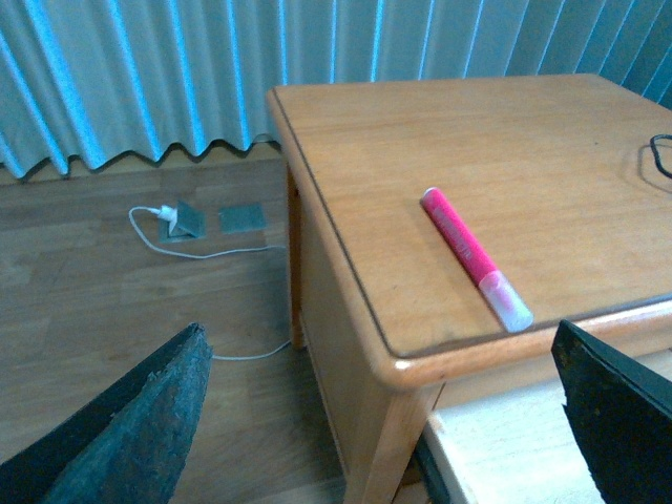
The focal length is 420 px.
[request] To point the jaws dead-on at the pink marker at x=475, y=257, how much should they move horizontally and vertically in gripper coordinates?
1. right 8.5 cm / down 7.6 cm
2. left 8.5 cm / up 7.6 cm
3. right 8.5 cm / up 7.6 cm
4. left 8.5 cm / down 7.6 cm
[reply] 1
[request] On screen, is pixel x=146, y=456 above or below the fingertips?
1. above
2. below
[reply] 2
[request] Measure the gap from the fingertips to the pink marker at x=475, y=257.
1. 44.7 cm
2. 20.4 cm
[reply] 2
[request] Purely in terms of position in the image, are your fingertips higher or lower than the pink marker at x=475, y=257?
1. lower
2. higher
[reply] 1
